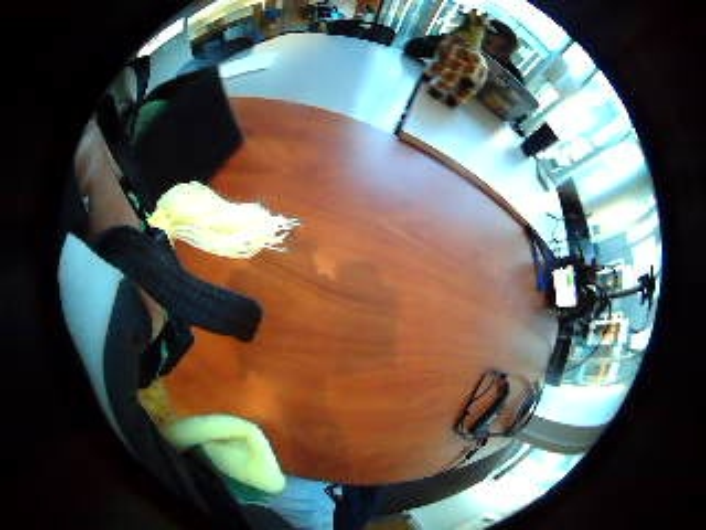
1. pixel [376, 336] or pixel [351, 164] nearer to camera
Pixel [376, 336].
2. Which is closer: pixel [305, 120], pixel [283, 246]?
Pixel [283, 246] is nearer.
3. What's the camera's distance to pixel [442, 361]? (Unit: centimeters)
It's about 19.1 cm away.
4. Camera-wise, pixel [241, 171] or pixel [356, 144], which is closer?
Pixel [241, 171] is closer to the camera.
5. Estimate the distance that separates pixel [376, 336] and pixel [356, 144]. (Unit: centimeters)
Around 27.8 cm, point to point.
